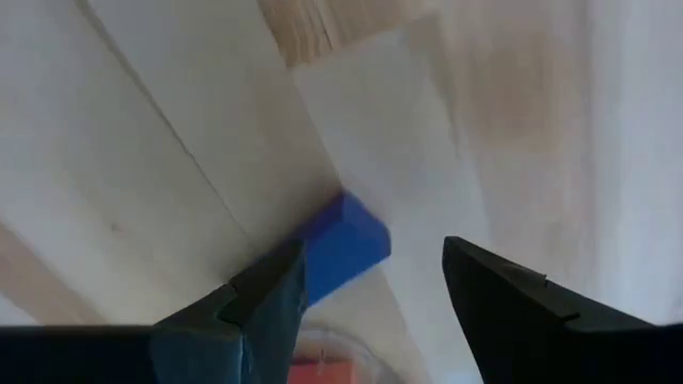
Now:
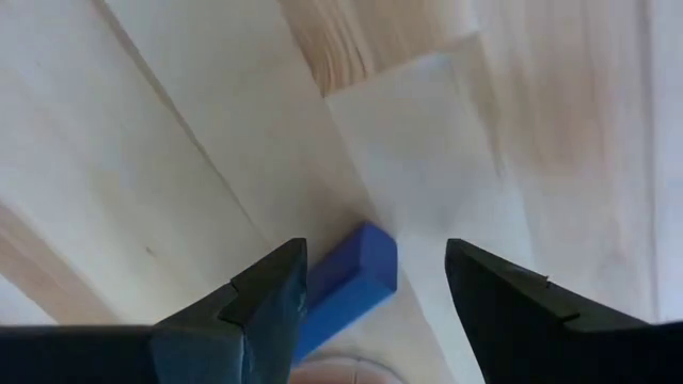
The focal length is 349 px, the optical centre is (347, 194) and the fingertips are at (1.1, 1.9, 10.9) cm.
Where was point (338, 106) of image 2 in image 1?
[304, 78]
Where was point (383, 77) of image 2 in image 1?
[347, 50]
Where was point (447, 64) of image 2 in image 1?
[407, 38]
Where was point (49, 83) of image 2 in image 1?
out of view
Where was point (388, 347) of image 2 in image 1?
[355, 318]
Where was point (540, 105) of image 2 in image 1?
[492, 80]
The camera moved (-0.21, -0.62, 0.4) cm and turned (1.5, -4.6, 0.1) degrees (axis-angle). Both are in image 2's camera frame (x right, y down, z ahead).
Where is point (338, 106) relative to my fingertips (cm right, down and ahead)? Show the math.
In image 1: (304, 78)
Lens distortion: small
With the camera's turn undone = (304, 78) rotated by (-1.5, 4.6, -0.1) degrees = (332, 89)
Shift in y = 89 - 106 = -17 px
Pixels from centre = 89 - 194 = -105 px
Depth = (focal length * move down - pixels from centre * move ahead) / shift = (349 * (-0.62) - (-105) * 0.4) / (-17) = (-216.38 - (-42)) / (-17) = -174.38 / (-17) = 10.3 cm
Right of the camera = (x - centre x) * depth / focal length = (338 - 347) * 10.3 / 349 = -0.3 cm
Down from the camera = (y - centre y) * depth / focal length = (106 - 194) * 10.3 / 349 = -2.6 cm
Offset = (right, down, depth) - fingertips = (-0.3, -2.6, 10.3) - (1.1, 1.9, 10.9) = (-1.4, -4.5, -0.6) cm
Between the fingers? no
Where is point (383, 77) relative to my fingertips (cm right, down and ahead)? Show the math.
In image 1: (347, 50)
Lens distortion: small
With the camera's turn undone = (347, 50) rotated by (-1.5, 4.6, -0.1) degrees = (375, 60)
Shift in y = 60 - 77 = -17 px
Pixels from centre = 60 - 194 = -134 px
Depth = (focal length * move down - pixels from centre * move ahead) / shift = (349 * (-0.62) - (-134) * 0.4) / (-17) = (-216.38 - (-53.6)) / (-17) = -162.78 / (-17) = 9.6 cm
Right of the camera = (x - centre x) * depth / focal length = (383 - 347) * 9.6 / 349 = 1.0 cm
Down from the camera = (y - centre y) * depth / focal length = (77 - 194) * 9.6 / 349 = -3.2 cm
Offset = (right, down, depth) - fingertips = (1.0, -3.2, 9.6) - (1.1, 1.9, 10.9) = (-0.1, -5.1, -1.3) cm
Between the fingers? no
